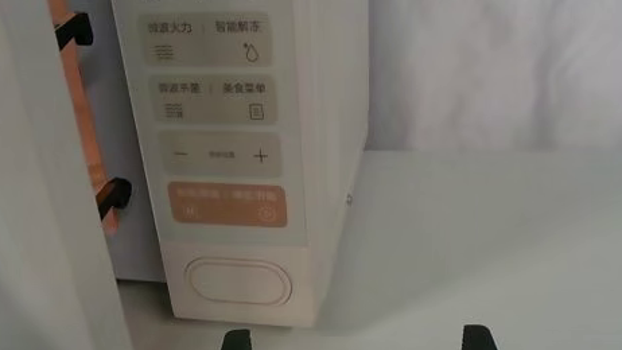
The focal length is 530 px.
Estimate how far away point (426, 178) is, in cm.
47.2
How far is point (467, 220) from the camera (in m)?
0.406
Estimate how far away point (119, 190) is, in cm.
27.1
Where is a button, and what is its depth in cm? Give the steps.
Location: (241, 280)
Opposite edges: (187, 278), (289, 283)
Span in the image = sqrt((289 - 187)^2 + (283 - 278)^2) = 102 px
Actual span: about 5.5 cm
Distance = focal length * actual span / span in the image = 530 * 5.5 / 102 = 28.6 cm
